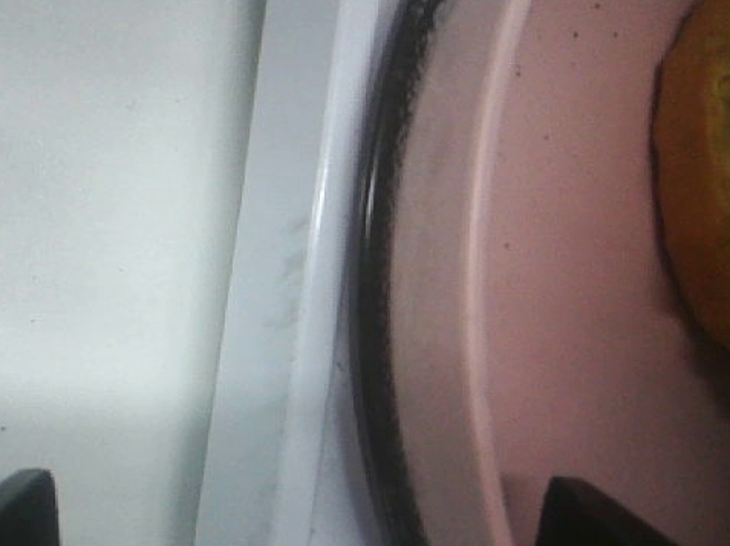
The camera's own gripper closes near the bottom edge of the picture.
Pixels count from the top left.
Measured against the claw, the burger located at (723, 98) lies right.
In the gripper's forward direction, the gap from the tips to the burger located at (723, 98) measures 5 centimeters.
